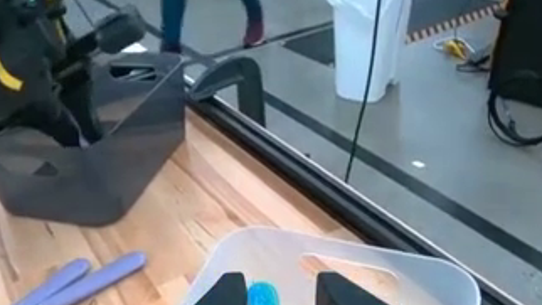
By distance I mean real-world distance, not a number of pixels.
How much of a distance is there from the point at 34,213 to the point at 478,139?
1.940 m

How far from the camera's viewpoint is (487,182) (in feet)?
6.155

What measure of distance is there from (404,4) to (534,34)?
0.493 metres

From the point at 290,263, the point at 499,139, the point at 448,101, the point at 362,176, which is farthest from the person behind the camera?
the point at 448,101

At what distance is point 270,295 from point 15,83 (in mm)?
220

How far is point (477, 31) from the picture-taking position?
10.135ft

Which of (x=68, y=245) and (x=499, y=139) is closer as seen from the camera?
(x=68, y=245)

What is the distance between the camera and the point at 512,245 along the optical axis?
5.261 feet

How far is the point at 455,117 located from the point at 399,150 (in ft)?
1.169

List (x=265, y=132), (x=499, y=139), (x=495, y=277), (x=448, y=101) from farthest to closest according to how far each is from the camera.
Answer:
(x=448, y=101)
(x=499, y=139)
(x=495, y=277)
(x=265, y=132)

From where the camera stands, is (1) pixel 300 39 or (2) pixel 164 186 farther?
(1) pixel 300 39

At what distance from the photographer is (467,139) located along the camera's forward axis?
2134 mm

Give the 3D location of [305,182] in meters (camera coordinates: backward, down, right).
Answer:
(-0.482, 0.027, 0.030)

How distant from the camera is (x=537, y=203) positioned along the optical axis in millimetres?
1771

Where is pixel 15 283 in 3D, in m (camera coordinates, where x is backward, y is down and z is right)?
(-0.400, 0.100, -0.195)

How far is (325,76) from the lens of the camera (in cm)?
268.1

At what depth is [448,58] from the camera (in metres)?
2.801

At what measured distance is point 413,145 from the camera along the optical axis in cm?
211.2

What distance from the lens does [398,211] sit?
1.762m

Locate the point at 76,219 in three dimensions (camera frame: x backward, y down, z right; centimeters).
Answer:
(-45.8, 5.8, -16.8)

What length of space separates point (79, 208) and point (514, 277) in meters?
1.355

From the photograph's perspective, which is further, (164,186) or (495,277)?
(495,277)

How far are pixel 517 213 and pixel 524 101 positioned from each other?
0.662m
